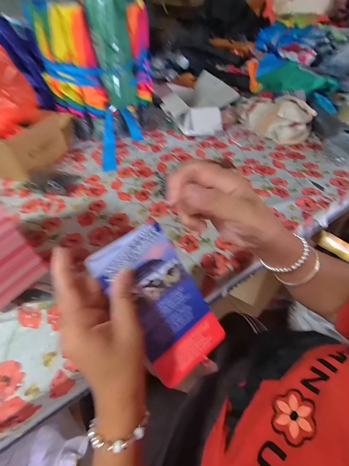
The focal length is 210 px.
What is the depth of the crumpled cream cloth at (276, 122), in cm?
67.6
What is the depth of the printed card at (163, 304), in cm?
23.7
